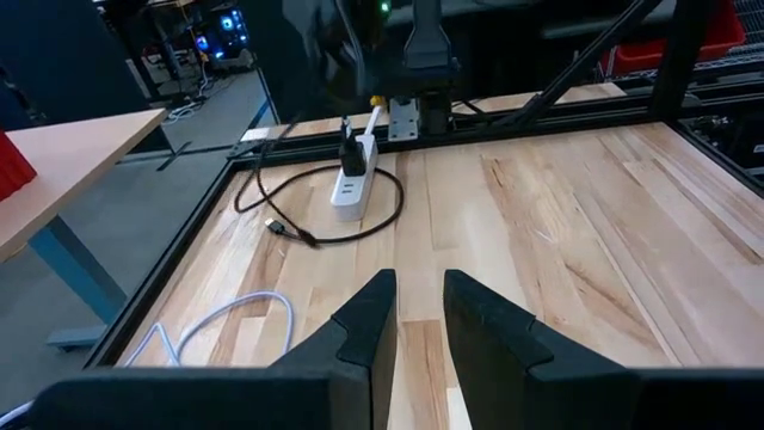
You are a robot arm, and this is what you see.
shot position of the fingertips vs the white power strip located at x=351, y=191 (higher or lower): lower
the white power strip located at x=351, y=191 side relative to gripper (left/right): left
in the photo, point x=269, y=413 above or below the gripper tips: below
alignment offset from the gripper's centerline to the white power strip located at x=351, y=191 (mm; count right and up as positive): (-58, -92)
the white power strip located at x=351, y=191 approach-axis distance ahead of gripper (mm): 418
